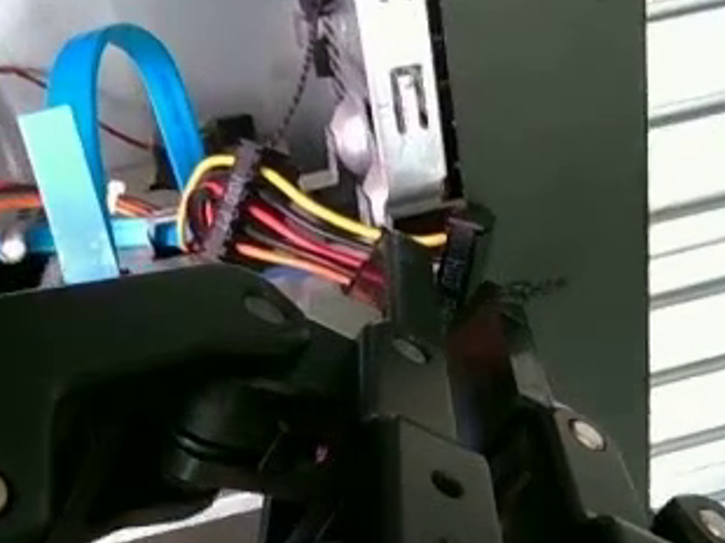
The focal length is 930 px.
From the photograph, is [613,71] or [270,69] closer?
[613,71]

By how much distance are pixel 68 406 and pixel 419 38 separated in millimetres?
98

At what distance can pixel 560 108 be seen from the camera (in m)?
0.165

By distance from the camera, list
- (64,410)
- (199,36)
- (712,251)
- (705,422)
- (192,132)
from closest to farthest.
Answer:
(64,410)
(192,132)
(199,36)
(712,251)
(705,422)

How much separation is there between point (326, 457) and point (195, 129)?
0.121 metres

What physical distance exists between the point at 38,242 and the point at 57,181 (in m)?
0.130

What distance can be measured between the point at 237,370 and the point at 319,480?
1.7cm

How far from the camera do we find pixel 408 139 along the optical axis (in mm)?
168

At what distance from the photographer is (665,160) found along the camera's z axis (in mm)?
370

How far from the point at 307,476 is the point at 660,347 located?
0.329 m

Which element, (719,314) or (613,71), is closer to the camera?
(613,71)

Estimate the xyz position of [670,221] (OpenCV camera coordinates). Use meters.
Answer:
(0.126, -0.020, 0.382)

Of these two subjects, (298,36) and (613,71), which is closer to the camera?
(613,71)

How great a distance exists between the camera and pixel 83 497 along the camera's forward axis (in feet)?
0.316

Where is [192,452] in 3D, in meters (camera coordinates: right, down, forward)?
(-0.020, 0.021, 0.106)

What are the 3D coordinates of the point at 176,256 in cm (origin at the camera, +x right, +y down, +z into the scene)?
(-4.9, -0.4, 24.8)

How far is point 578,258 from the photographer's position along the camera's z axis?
0.177 metres

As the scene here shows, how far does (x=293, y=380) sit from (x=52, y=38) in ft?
0.775

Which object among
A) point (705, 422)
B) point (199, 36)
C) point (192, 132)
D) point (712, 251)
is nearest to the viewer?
point (192, 132)

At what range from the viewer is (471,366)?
0.484ft

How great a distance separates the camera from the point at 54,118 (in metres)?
0.137

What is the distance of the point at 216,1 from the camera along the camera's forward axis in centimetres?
31.4

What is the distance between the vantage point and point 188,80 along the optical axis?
1.059 feet
